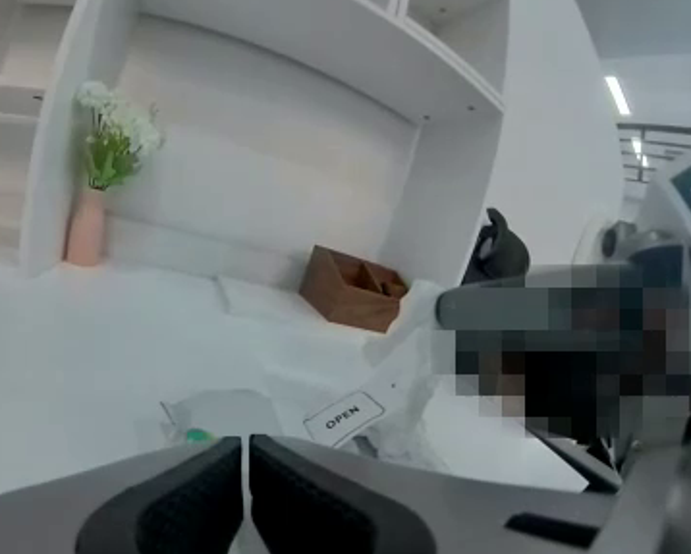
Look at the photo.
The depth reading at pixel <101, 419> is 0.122 meters.
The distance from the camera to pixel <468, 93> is 0.521 meters.
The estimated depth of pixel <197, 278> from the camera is 0.504 meters.
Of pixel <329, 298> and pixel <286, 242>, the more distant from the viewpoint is pixel <286, 242>.
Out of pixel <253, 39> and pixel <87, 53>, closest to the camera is pixel <87, 53>.
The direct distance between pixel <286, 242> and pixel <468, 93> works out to 0.462 meters.
